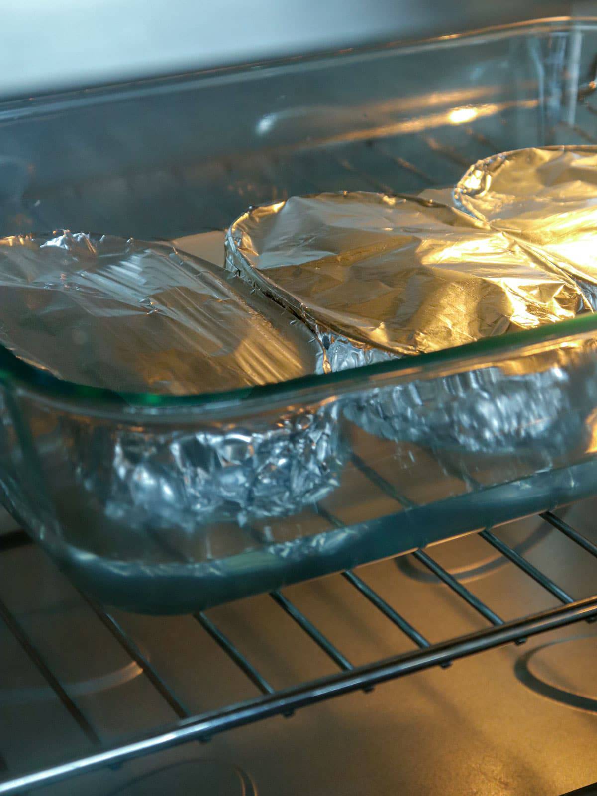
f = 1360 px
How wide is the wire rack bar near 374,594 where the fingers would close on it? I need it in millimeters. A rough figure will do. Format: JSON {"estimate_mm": 3}
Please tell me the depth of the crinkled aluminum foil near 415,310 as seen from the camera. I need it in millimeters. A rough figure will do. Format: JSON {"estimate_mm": 378}
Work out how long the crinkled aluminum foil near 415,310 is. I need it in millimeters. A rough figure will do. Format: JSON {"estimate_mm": 111}
